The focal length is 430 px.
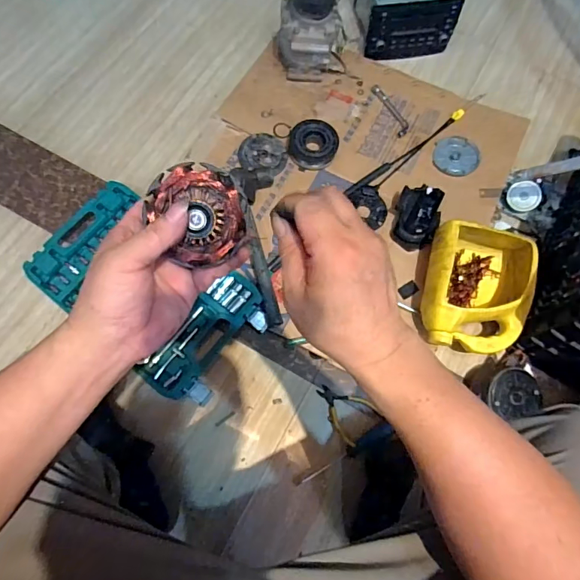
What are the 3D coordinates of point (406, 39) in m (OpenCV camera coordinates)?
(0.275, -0.594, 1.019)

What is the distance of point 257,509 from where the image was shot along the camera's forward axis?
0.721 meters

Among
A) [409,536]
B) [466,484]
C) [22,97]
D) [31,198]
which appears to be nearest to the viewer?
[466,484]

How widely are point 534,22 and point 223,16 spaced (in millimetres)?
817

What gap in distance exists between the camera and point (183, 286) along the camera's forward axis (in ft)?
1.128

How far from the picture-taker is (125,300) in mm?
285

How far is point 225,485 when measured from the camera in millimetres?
730

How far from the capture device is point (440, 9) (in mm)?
992

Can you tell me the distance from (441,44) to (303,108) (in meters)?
0.389

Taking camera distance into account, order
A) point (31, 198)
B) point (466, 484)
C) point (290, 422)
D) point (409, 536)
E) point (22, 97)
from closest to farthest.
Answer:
point (466, 484) < point (409, 536) < point (290, 422) < point (31, 198) < point (22, 97)

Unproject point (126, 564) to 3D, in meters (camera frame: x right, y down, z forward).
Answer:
(-0.141, 0.237, 0.370)

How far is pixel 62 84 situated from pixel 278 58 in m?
0.515

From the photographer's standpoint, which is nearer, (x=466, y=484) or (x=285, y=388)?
(x=466, y=484)

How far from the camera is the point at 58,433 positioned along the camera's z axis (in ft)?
0.978

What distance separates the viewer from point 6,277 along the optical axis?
82.7 cm

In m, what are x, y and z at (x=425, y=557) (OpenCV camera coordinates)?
(0.112, 0.221, 0.354)

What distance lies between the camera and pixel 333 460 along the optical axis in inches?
29.37

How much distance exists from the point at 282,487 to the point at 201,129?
2.508 ft

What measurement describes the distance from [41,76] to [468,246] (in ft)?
3.447

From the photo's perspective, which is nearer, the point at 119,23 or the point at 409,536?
the point at 409,536

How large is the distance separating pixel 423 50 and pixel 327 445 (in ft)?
3.108

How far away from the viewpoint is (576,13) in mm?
1160

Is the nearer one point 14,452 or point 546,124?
point 14,452
